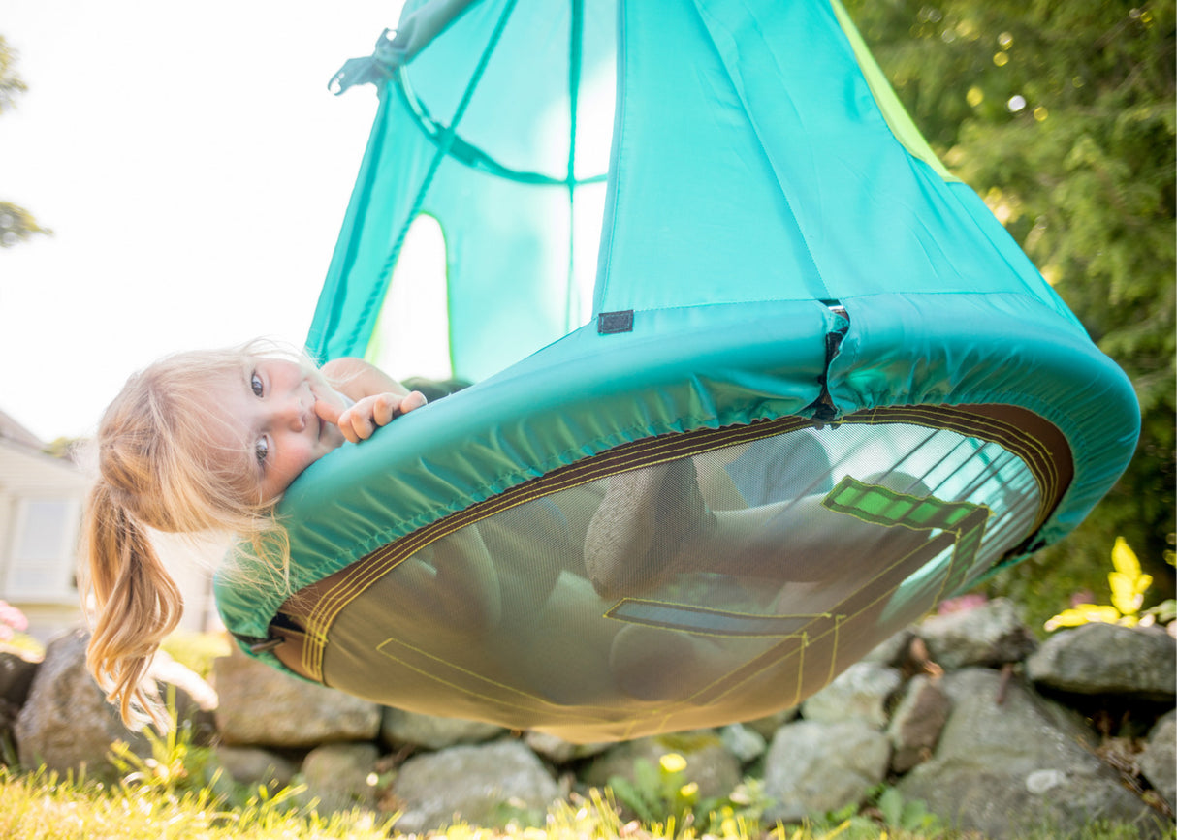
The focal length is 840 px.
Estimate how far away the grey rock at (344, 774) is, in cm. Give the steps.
Edges: (300, 769), (374, 769)
Actual size ~ 22.1 cm
Size in pixels = 374 - 300 = 74 px
Distance from the camera = focal length * actual size / size in pixels = 840 * 22.1 / 74 = 250.9 cm
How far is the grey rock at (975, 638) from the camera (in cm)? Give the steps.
Edges: (928, 651), (1024, 624)
Actual size ~ 32.2 cm
Size in pixels = sqrt((1024 - 928)**2 + (651 - 624)**2) = 100 px
Distance from the camera = focal length * actual size / size in pixels = 840 * 32.2 / 100 = 270.5 cm
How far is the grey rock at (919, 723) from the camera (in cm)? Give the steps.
Edges: (937, 678), (893, 772)
Actual size ~ 31.0 cm
Size in pixels = sqrt((937 - 893)**2 + (772 - 678)**2) = 104 px
Distance from the camera = focal length * actual size / size in pixels = 840 * 31.0 / 104 = 250.4 cm
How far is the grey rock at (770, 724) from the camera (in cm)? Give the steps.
Edges: (744, 726), (799, 709)
Actual size ~ 19.0 cm
Size in pixels = sqrt((799 - 744)**2 + (726 - 709)**2) = 58 px
Distance from the camera = focal length * actual size / size in pixels = 840 * 19.0 / 58 = 275.2 cm
